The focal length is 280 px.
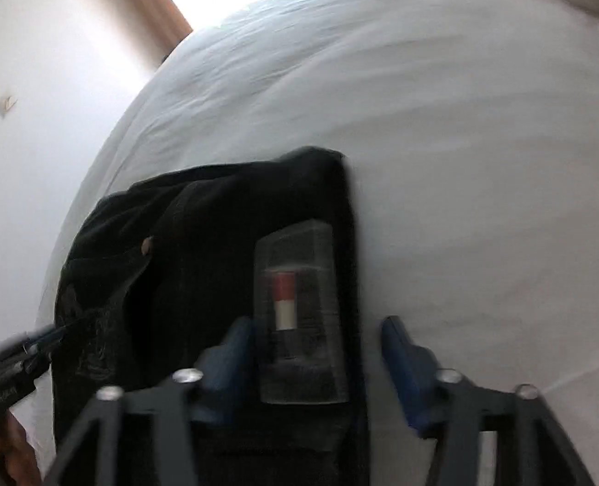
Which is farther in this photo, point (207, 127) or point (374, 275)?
point (207, 127)

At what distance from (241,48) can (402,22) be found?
29.2 cm

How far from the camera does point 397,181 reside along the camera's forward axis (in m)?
0.171

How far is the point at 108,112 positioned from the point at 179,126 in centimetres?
136.6

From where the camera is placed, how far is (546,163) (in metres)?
0.137

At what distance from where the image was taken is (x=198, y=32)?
0.791 meters

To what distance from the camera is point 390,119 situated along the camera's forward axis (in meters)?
0.203

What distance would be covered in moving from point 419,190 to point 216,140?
0.675 feet

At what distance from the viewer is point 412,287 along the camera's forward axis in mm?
137

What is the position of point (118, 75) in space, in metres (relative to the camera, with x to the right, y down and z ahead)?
(-1.090, -0.995, 1.221)

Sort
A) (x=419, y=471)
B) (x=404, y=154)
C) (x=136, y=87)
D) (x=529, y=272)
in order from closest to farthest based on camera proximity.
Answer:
(x=419, y=471), (x=529, y=272), (x=404, y=154), (x=136, y=87)

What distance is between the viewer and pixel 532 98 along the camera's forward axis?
168mm

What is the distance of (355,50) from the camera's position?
287 millimetres

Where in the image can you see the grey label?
[298,294]

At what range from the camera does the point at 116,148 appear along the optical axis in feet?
1.343

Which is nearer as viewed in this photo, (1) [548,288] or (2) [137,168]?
(1) [548,288]

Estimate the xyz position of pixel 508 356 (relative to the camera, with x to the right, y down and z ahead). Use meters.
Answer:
(0.099, 0.054, 0.101)

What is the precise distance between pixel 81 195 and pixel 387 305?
50.3 centimetres
